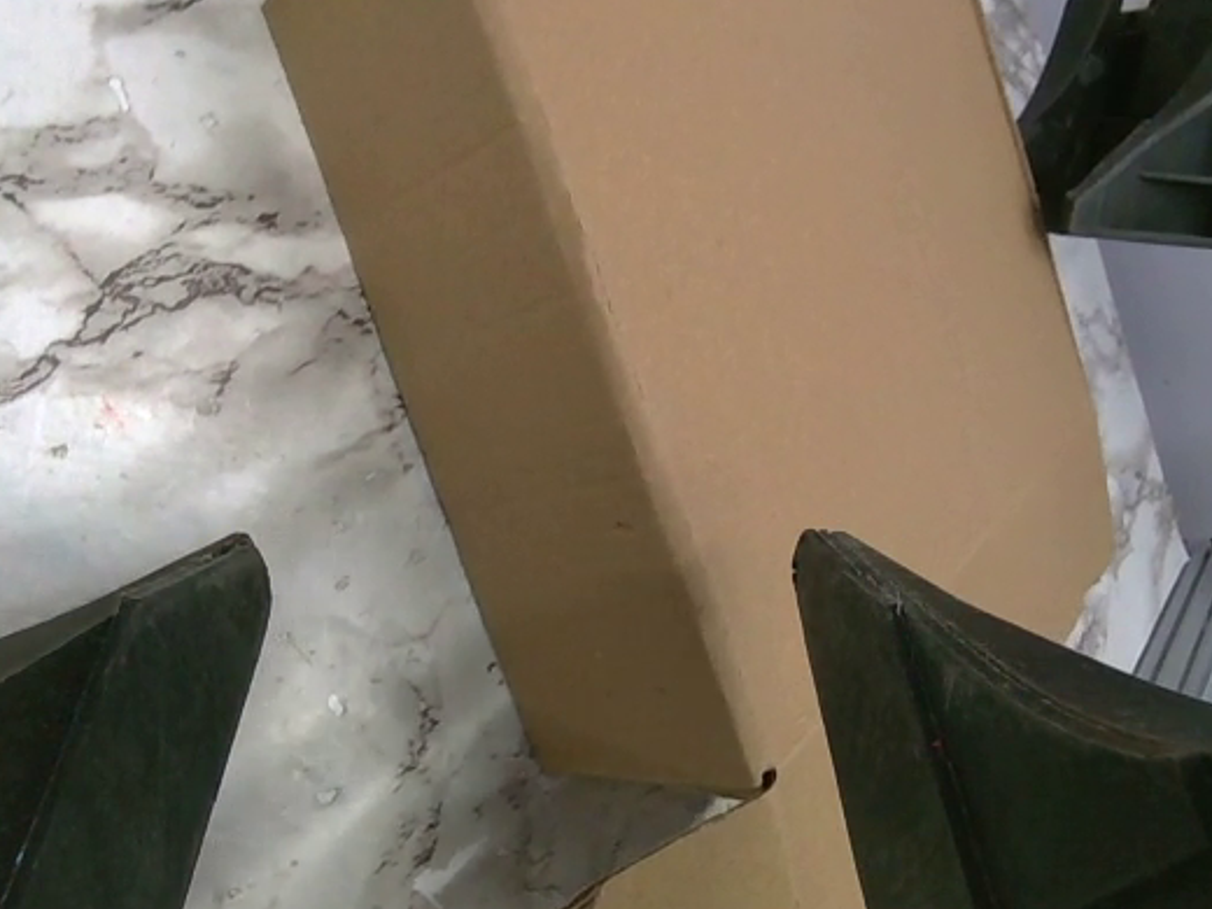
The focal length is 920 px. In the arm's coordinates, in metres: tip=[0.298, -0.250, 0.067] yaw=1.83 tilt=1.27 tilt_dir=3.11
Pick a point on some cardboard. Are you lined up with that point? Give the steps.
Cardboard: pixel (667, 141)
Where the gripper would land if lowered straight down: (356, 585)
Offset right in the image ≈ 0.028 m
Offset up in the image ≈ 0.087 m
Image right, in the arm's axes = (cos(yaw), sin(yaw)) = (cos(1.83), sin(1.83)) = (-0.256, 0.967)
Image up, in the arm's axes = (-sin(yaw), cos(yaw)) = (-0.967, -0.256)
Move = offset right × image right + offset up × image up = 0.028 × (-0.256, 0.967) + 0.087 × (-0.967, -0.256) = (-0.091, 0.005) m
New position = tip + move = (0.298, -0.250) + (-0.091, 0.005) = (0.207, -0.245) m
Distance to move = √((-0.091)² + 0.005²) = 0.091 m
Lined up (within 0.02 m)? 0.091 ≥ 0.02, so no
